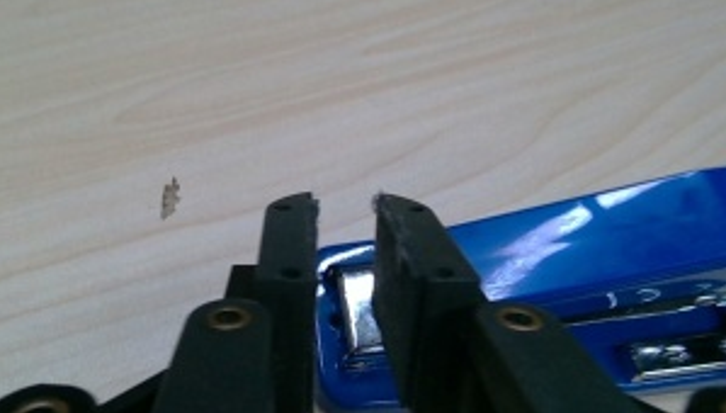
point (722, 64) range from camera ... 25 centimetres.
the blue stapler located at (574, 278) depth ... 11 centimetres.
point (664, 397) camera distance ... 16 centimetres.
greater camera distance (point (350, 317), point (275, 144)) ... Point (275, 144).
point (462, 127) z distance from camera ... 20 centimetres.
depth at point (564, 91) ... 22 centimetres.
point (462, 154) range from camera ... 20 centimetres.
